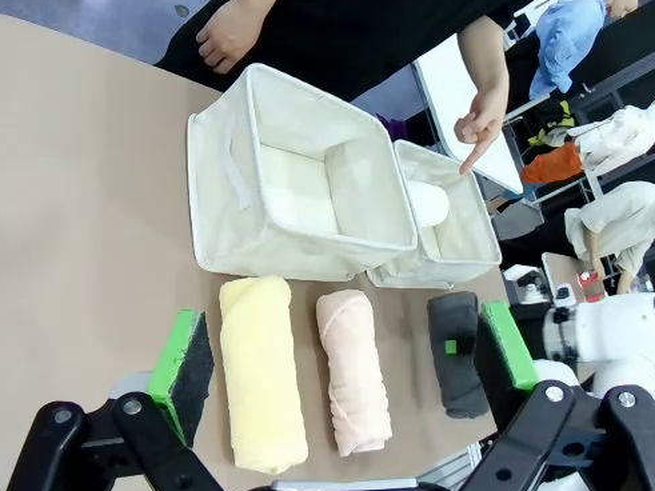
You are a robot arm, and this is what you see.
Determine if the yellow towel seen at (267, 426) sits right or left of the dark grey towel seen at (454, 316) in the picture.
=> left
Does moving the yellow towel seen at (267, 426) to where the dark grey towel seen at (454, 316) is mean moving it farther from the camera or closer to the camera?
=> farther
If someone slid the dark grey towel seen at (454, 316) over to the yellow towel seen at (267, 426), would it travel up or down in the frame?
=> down
